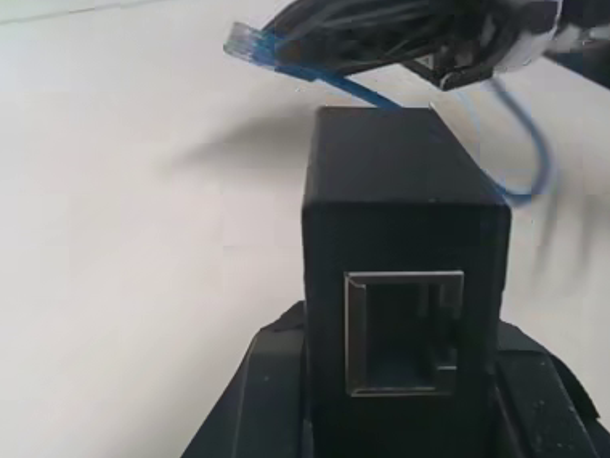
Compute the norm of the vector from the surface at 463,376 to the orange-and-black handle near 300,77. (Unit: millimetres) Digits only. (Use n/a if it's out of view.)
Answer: n/a
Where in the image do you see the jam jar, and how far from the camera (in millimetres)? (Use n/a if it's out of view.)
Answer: n/a
